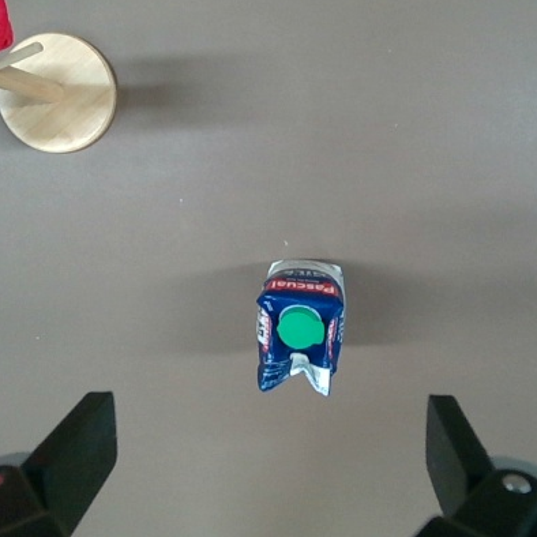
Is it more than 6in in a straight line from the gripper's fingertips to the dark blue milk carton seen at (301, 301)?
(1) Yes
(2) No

(1) Yes

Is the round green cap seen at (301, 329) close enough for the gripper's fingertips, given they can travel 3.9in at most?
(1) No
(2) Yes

(1) No

